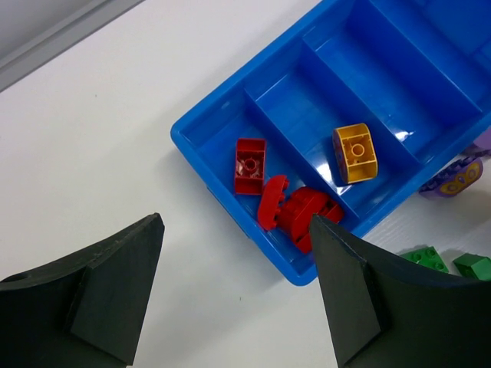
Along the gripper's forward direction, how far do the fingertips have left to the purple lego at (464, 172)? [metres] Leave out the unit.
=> 0.134
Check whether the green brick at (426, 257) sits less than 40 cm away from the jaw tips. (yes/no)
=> yes
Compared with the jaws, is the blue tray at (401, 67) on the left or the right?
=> right
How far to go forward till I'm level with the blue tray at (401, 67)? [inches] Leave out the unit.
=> 9.4
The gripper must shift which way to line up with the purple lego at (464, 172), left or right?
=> right
